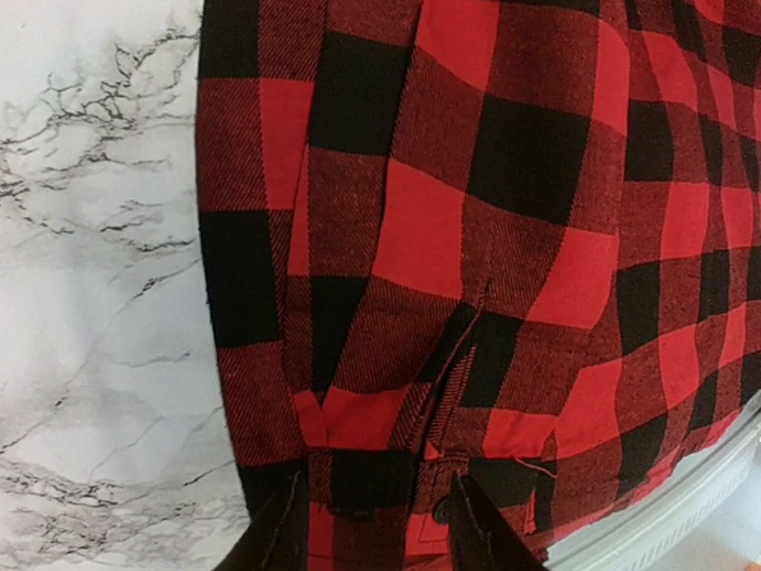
**Question:** Robot self-check: advance 1 centimetre in gripper direction; still short of the sleeve cuff at (393, 470)?
A: No
B: Yes
**Answer:** B: Yes

**Question:** Is the closest approach of the TCP's axis to the sleeve cuff at (393, 470) within 4.5 centimetres?
A: No
B: Yes
**Answer:** B: Yes

